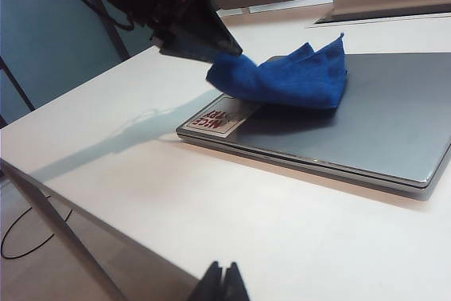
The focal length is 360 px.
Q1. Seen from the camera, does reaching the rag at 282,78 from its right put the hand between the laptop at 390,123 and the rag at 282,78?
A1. Yes.

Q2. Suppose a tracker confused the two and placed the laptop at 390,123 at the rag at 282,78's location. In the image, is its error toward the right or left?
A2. Left.

